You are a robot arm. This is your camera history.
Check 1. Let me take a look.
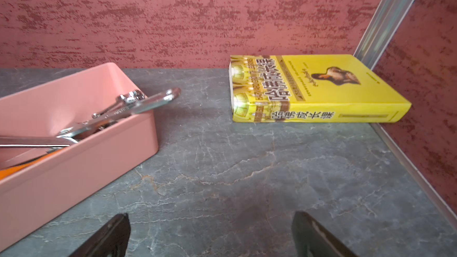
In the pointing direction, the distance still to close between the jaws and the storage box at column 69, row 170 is 0.08 meters.
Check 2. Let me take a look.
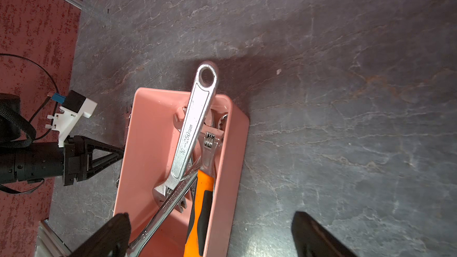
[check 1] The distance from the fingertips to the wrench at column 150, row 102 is 0.14 meters.
